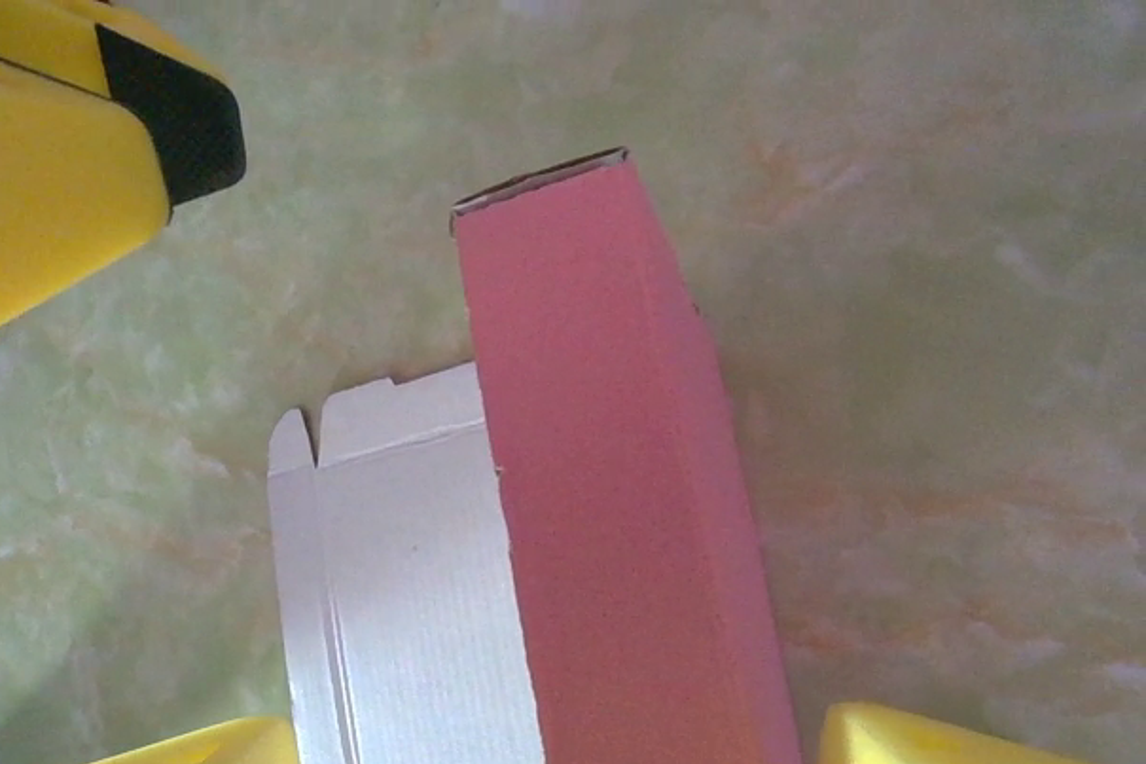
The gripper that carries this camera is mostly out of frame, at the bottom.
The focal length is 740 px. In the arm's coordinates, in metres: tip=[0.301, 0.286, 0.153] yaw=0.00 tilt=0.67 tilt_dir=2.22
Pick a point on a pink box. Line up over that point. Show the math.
Pink box: at (673, 753)
Spot straight below the gripper: (575, 734)
Gap right in the image ~ 0.013 m
Gap up in the image ~ -0.002 m
Image right, in the arm's axes = (cos(yaw), sin(yaw)) = (cos(0.00), sin(0.00)) = (1.000, 0.000)
Image up, in the arm's axes = (-sin(yaw), cos(yaw)) = (0.000, 1.000)
Move = gap right * image right + gap up * image up = 0.013 * (1.000, 0.000) + (-0.002) * (0.000, 1.000) = (0.013, -0.002) m
Goal = tip + move = (0.301, 0.286) + (0.013, -0.002) = (0.314, 0.284) m
Length of the move = sqrt(0.013**2 + (-0.002)**2) = 0.013 m
Already lined up (within 0.02 m)? 0.013 < 0.02, so yes
